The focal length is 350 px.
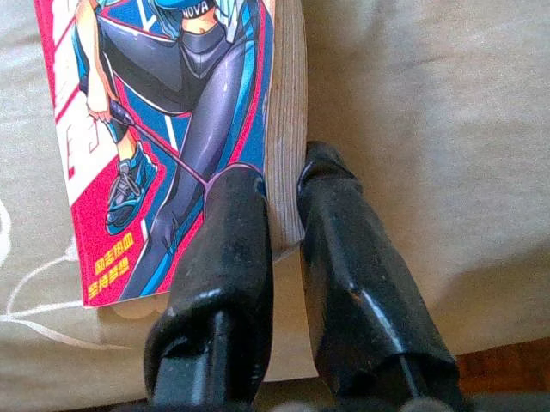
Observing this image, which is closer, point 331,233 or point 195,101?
point 331,233

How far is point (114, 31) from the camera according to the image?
0.514ft

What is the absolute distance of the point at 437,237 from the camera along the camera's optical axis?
126 mm

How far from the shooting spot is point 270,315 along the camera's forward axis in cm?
6.3

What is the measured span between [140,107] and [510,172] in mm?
149

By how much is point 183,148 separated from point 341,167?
0.070 m

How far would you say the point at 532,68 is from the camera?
0.119m

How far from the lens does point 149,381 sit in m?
0.065

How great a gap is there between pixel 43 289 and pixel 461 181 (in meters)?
0.194

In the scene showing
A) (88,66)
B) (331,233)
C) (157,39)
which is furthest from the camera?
(88,66)

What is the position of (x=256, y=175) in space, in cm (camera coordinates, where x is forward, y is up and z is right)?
(8.5, 0.7, -0.4)

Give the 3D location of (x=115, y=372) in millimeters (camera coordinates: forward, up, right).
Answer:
(173, -87, -79)

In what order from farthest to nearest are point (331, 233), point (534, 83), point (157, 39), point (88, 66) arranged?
point (88, 66) > point (157, 39) > point (534, 83) > point (331, 233)

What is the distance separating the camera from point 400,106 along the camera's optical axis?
0.130m

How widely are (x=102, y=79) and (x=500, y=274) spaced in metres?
0.192

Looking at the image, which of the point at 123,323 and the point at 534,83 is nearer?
the point at 534,83

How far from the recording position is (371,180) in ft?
0.430

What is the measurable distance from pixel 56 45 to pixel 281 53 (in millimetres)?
147

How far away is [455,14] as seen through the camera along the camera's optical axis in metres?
0.128

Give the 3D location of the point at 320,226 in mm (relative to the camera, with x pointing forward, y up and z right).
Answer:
(68, -5, 10)

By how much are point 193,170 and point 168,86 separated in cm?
3.7

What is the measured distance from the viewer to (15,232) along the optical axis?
17.3cm

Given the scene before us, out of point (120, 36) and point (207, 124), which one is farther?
point (120, 36)
